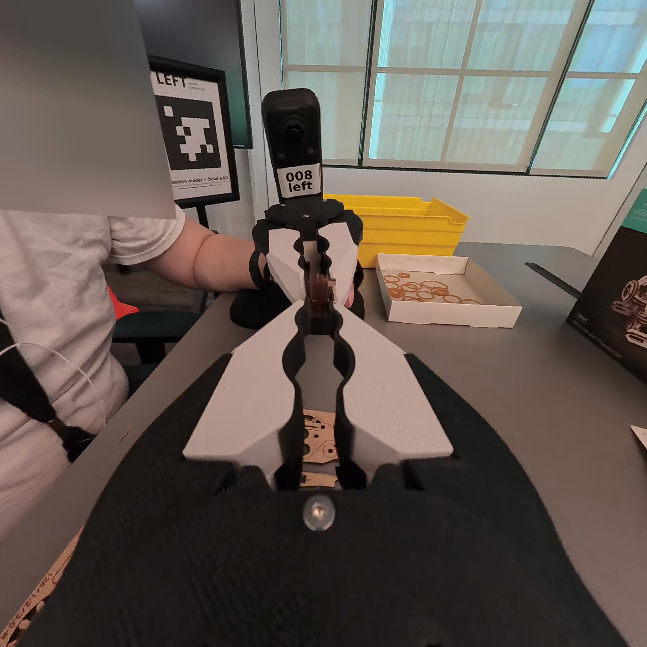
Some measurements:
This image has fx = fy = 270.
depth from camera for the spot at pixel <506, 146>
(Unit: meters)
2.447 m
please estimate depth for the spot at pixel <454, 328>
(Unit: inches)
14.5 in
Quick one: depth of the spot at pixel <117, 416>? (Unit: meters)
0.237 m
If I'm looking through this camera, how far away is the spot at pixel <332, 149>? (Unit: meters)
2.561 m
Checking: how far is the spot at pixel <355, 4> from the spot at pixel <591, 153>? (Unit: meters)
2.372 m
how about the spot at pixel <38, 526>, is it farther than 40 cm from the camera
No
